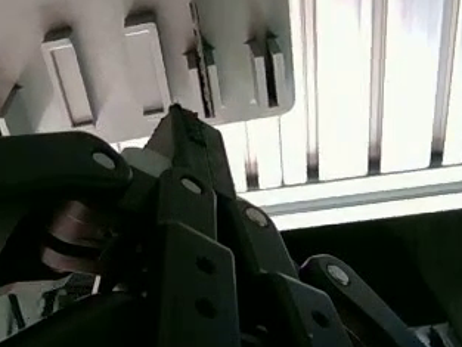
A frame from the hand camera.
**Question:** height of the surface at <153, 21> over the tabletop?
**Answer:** It's 1.5 cm up.

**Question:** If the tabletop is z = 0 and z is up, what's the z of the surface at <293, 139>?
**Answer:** Its height is 0.0 cm.

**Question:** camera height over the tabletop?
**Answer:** The camera is at 33.0 cm.

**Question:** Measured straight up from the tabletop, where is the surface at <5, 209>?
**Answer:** It's 25.0 cm up.

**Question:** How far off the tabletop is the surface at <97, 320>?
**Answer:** Its height is 26.9 cm.

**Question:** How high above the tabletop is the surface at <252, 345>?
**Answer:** Its height is 26.4 cm.

